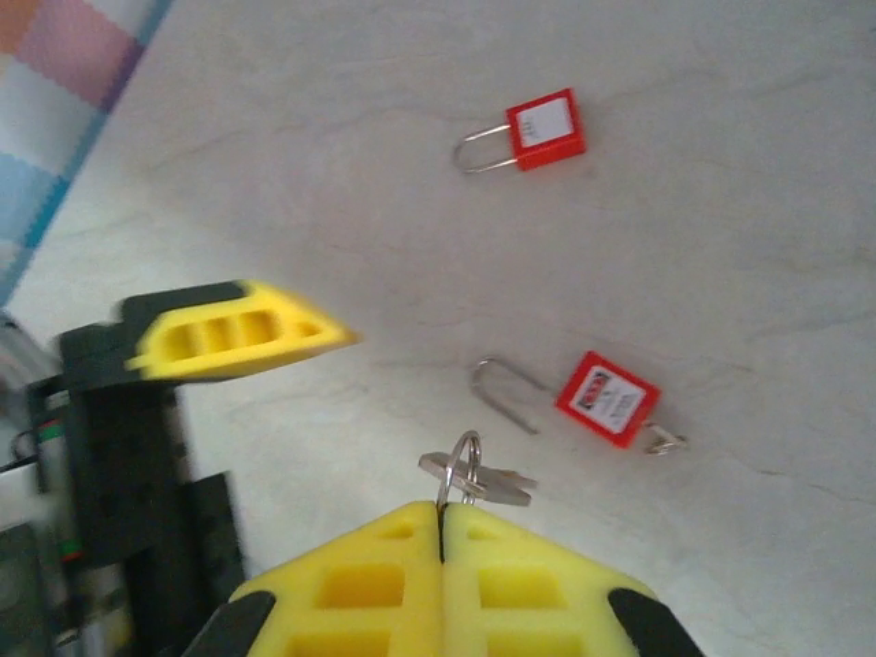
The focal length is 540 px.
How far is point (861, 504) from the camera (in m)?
0.260
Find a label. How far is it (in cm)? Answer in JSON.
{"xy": [545, 122], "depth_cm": 34.2}
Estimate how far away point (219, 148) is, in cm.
48.3
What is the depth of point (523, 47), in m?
0.383
